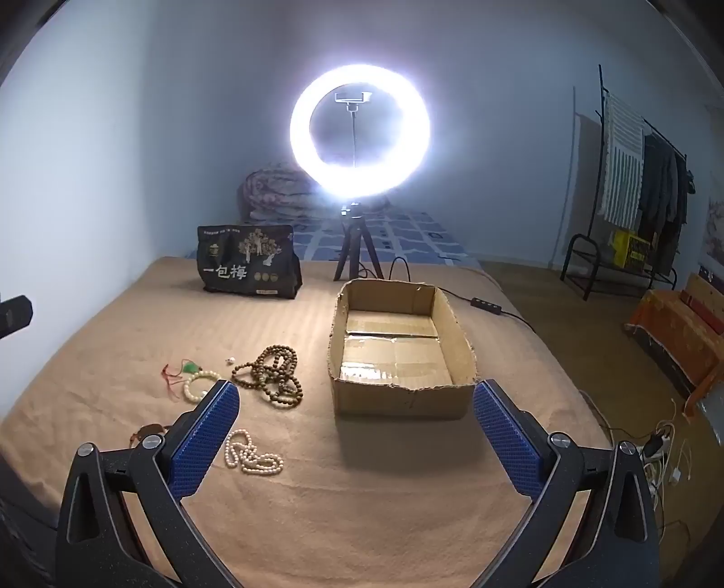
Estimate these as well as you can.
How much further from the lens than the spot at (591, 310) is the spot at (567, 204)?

roughly 33.6 cm

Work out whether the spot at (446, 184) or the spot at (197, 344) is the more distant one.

the spot at (446, 184)

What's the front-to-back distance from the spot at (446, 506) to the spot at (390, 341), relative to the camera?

roughly 23.3 cm

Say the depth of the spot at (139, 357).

roughly 35.7 cm

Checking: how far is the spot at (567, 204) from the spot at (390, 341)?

roughly 211.3 cm

